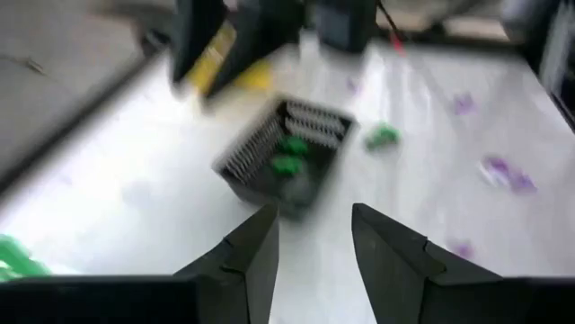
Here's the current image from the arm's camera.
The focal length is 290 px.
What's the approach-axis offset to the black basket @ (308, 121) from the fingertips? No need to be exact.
approximately 29 cm
